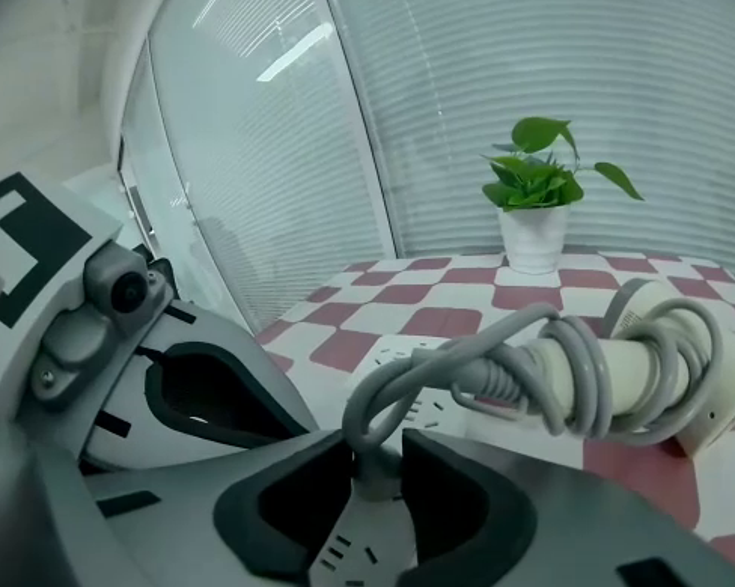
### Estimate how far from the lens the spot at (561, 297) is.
0.221 m

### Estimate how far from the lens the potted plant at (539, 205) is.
0.232 m

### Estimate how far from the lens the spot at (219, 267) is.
1.139 m

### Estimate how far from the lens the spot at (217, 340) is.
0.106 m

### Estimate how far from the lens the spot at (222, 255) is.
1.063 m

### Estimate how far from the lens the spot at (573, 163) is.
0.298 m

